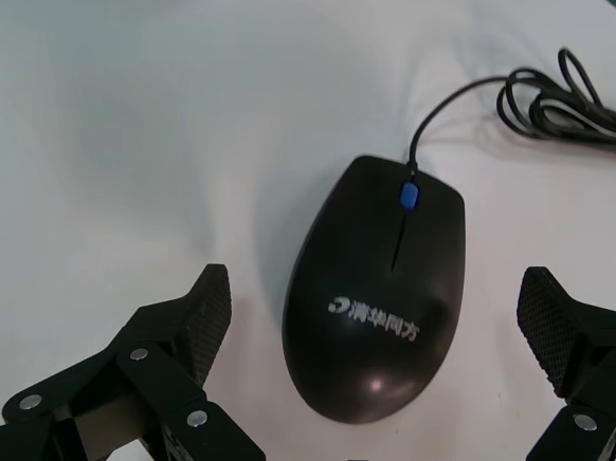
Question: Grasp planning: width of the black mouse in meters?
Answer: 0.064 m

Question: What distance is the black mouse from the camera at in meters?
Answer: 0.164 m

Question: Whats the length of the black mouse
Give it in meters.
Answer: 0.106 m

